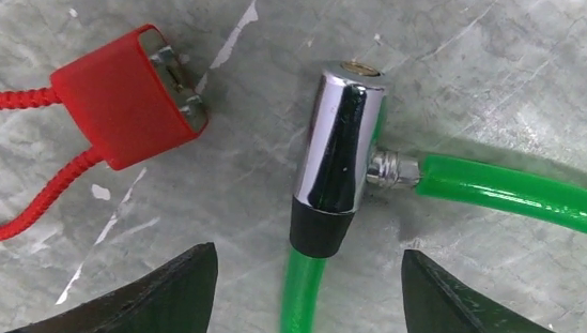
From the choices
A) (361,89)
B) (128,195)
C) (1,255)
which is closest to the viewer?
(361,89)

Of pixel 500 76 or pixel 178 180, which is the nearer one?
pixel 500 76

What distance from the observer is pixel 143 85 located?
0.437ft

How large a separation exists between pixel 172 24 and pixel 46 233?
9.9 cm

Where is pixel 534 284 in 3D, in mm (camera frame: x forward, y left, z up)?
(153, -85, -41)

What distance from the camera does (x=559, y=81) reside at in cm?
13.0

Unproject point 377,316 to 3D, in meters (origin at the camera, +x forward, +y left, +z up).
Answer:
(0.170, -0.032, -0.057)

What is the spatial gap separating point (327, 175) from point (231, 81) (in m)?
0.044

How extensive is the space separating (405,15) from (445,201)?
60 millimetres

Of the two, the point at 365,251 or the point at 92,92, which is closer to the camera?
the point at 92,92

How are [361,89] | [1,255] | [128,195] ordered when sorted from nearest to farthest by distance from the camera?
[361,89] < [128,195] < [1,255]

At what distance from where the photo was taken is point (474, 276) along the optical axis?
15.7 cm

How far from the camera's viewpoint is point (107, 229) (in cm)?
17.8

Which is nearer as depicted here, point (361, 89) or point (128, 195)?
point (361, 89)

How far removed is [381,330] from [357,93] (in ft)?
0.318

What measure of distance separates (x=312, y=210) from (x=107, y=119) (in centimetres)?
6.5

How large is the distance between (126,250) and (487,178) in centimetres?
13.3

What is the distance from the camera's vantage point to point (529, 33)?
5.00 inches

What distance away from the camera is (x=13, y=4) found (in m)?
0.153

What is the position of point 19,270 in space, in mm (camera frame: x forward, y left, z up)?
(193, 112, -43)

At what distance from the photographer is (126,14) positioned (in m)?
0.147

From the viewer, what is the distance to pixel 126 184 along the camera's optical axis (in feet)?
0.555

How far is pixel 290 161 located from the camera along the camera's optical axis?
154 mm
